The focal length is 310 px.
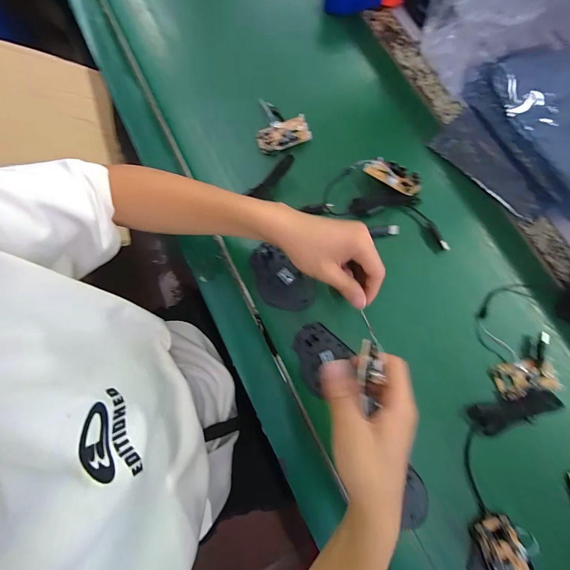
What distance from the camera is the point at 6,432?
185 millimetres

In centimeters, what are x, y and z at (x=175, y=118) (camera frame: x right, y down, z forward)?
(-25.5, -38.7, 72.6)

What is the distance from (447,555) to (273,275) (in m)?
0.408

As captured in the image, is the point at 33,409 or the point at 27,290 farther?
the point at 27,290

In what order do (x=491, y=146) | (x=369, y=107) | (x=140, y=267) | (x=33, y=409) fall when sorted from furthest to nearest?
(x=140, y=267), (x=369, y=107), (x=491, y=146), (x=33, y=409)

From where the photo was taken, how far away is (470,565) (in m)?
0.373

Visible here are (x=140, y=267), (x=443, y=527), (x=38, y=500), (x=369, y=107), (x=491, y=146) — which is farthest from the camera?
(x=140, y=267)

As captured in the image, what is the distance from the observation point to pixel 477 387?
0.425 metres

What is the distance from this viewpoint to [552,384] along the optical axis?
422mm

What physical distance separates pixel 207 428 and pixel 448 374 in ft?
1.189

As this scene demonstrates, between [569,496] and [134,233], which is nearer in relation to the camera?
[569,496]

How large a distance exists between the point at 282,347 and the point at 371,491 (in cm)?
20.9

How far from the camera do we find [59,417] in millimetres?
220

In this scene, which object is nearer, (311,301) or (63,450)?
(63,450)

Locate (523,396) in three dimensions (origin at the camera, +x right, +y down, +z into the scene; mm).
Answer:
(312, 146, 411)

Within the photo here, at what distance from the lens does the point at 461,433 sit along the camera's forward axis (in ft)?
1.351

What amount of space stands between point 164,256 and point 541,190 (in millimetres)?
1083

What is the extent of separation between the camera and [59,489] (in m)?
0.198

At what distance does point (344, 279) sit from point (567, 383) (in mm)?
353

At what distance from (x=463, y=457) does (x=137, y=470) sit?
0.389 metres

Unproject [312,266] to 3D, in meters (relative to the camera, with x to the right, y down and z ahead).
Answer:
(0.030, -0.020, 0.333)

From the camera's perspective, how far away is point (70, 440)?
22.2 centimetres

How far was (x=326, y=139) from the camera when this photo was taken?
67.1 centimetres
